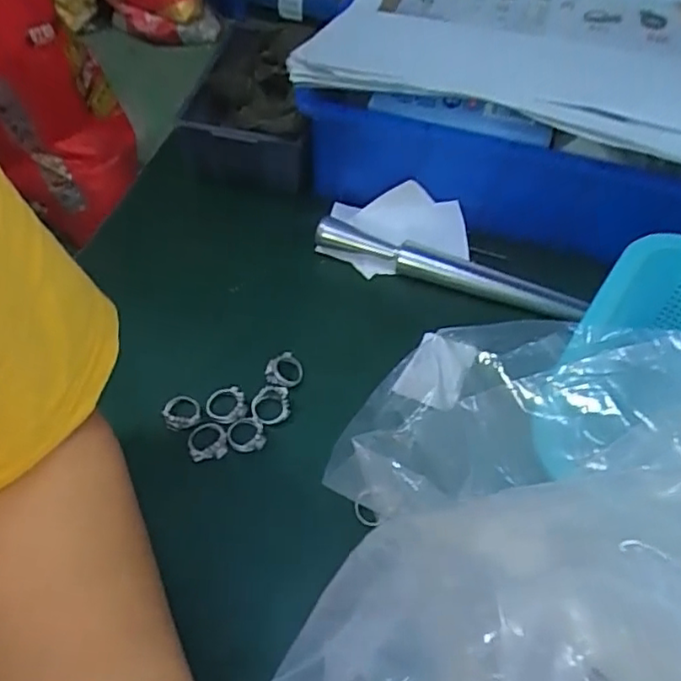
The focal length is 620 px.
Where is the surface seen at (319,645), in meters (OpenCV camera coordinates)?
(-0.008, 0.119, 0.243)

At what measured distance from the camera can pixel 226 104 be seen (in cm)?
54.1

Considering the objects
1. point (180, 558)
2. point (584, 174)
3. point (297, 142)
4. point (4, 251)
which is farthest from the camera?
point (297, 142)

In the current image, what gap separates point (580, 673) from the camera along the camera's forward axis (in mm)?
232

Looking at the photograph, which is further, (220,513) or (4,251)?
(220,513)

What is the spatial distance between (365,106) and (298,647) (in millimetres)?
333

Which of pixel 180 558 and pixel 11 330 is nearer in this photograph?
pixel 11 330

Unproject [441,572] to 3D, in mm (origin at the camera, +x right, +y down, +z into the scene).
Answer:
(38, 88, 236)

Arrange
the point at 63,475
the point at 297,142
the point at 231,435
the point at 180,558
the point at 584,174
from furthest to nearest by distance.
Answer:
the point at 297,142 → the point at 584,174 → the point at 231,435 → the point at 180,558 → the point at 63,475

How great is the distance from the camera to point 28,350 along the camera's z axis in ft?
0.781

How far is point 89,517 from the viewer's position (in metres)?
0.265

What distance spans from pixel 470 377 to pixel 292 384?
13.1 centimetres

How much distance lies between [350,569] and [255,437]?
0.148 m

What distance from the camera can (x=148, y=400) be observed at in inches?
14.72

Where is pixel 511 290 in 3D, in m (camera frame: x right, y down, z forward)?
(0.118, -0.035, 0.430)

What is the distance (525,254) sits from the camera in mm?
477

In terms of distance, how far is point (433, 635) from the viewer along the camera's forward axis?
0.240 metres

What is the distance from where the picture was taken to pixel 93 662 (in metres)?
0.222

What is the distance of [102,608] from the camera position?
236 millimetres

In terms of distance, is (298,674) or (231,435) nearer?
(298,674)

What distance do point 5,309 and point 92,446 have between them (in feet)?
0.291

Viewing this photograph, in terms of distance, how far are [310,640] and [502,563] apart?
8.0 centimetres

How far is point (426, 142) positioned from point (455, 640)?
1.056ft
